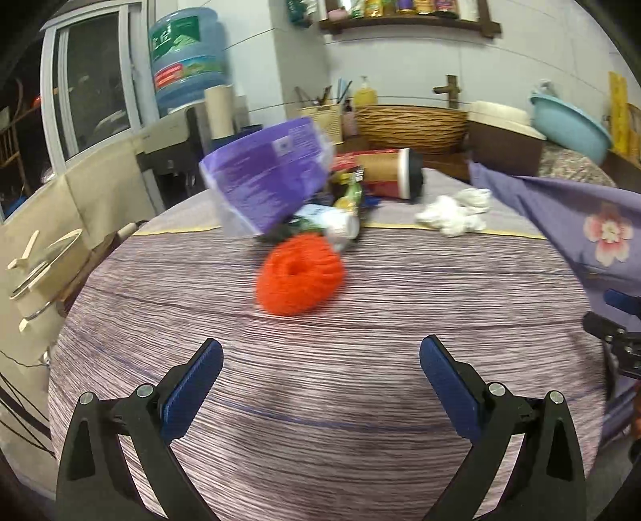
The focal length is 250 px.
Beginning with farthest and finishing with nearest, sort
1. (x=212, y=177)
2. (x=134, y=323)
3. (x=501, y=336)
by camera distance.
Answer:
(x=134, y=323) → (x=212, y=177) → (x=501, y=336)

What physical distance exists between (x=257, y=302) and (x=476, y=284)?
0.222 m

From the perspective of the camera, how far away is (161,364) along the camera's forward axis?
176 millimetres

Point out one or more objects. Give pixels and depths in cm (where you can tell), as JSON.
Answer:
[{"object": "pot lid", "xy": [43, 265]}, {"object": "teal basin", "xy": [569, 124]}, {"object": "purple plastic package", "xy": [264, 176], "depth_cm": 23.6}, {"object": "utensil holder", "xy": [324, 116], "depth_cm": 73.9}, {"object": "wicker basket", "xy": [413, 126], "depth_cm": 54.9}, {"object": "orange mesh scrubber", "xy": [300, 275]}]

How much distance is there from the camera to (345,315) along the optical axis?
0.209 metres

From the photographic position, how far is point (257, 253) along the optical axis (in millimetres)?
296

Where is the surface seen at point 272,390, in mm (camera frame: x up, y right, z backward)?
(-87, -35, -159)

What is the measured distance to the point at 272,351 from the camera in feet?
0.611

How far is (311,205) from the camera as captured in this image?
271 mm

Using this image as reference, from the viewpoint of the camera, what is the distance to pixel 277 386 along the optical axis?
162mm

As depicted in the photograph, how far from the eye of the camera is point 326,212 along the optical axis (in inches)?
10.01

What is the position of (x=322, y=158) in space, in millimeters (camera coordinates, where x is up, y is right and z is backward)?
(126, 1, -261)

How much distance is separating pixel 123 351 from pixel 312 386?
0.204 metres

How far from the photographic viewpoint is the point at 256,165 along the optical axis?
0.228m

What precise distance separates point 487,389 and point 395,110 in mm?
685

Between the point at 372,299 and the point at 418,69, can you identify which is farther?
the point at 418,69

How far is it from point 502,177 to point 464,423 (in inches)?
25.76

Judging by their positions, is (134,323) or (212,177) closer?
(212,177)
